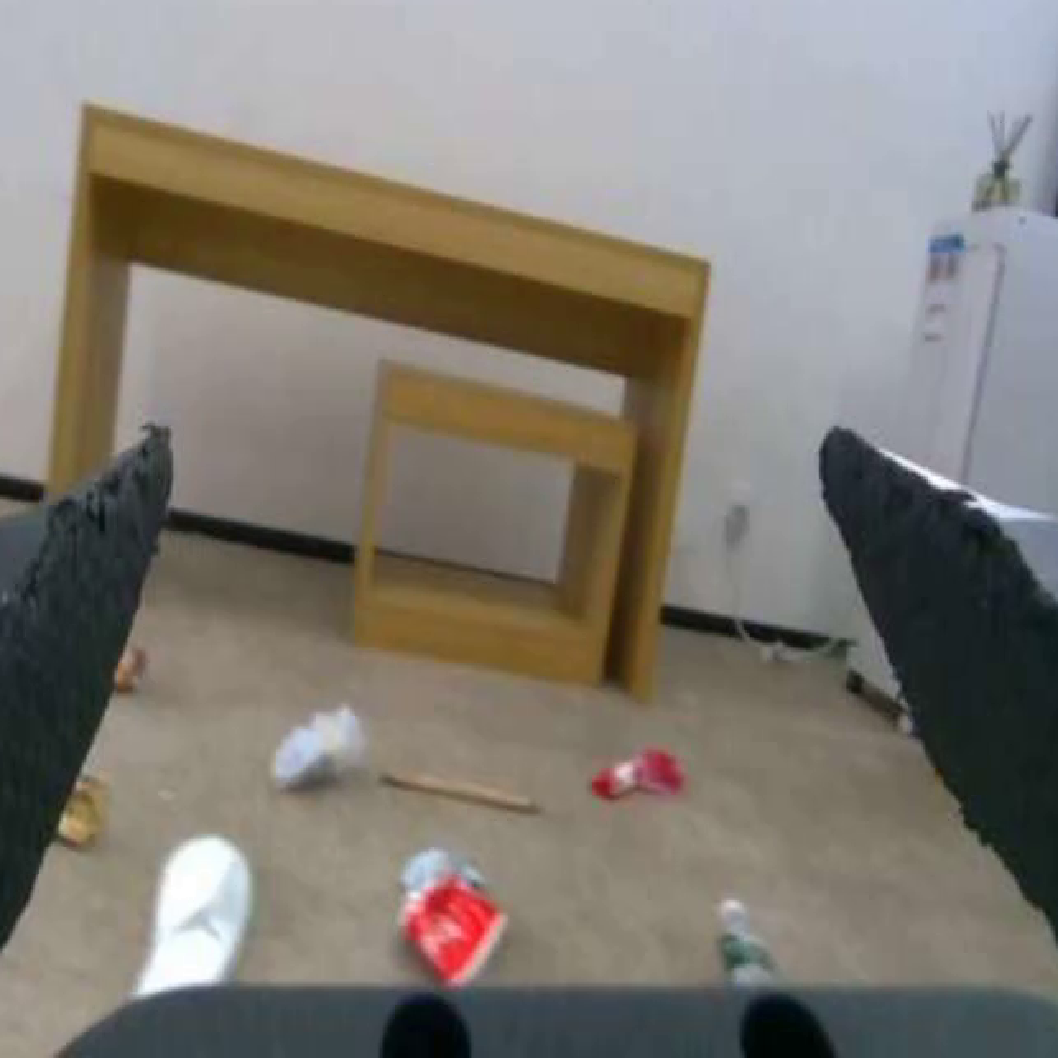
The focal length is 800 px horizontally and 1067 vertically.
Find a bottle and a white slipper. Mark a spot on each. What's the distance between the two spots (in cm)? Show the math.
Bottle: pixel (756, 956), depth ≈ 93.4 cm
White slipper: pixel (206, 882), depth ≈ 87.0 cm
Gap in the image plane ≈ 63.9 cm
Depth gap = 93.4 - 87.0 = 6.4 cm
Distance = √(gap in the image plane² + depth gap²) = √(63.9² + 6.4²) = 64.2 cm
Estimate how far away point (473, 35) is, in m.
2.206
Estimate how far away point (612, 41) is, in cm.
225.4
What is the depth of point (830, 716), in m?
1.965
